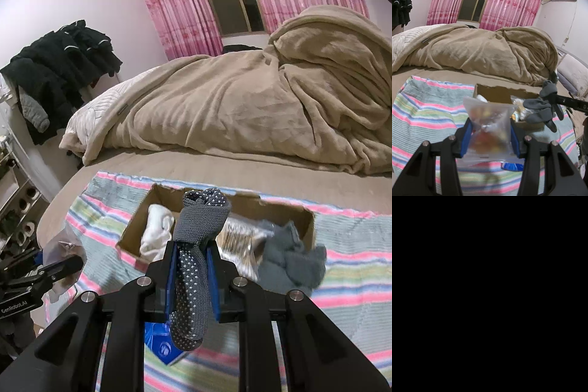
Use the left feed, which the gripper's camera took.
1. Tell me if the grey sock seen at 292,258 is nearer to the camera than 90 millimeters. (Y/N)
N
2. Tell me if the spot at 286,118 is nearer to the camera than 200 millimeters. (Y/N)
N
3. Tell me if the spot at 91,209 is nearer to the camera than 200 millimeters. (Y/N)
N
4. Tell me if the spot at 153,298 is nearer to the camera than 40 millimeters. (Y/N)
N
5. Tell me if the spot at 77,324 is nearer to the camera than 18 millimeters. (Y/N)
N
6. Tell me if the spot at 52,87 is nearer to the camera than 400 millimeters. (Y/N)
N
